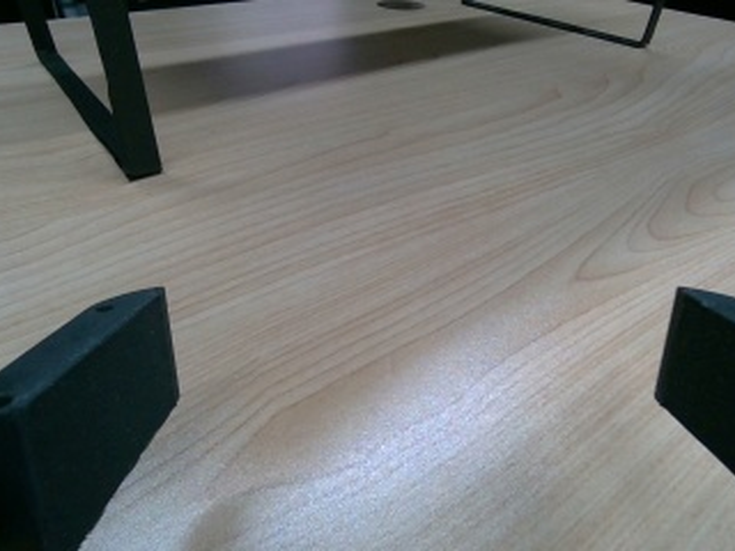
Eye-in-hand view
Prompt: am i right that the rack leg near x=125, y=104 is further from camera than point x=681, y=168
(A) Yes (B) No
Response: B

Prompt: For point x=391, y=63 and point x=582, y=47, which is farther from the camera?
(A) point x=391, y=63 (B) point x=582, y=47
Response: B

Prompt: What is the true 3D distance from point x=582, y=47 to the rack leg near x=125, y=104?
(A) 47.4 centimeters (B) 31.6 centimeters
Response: A

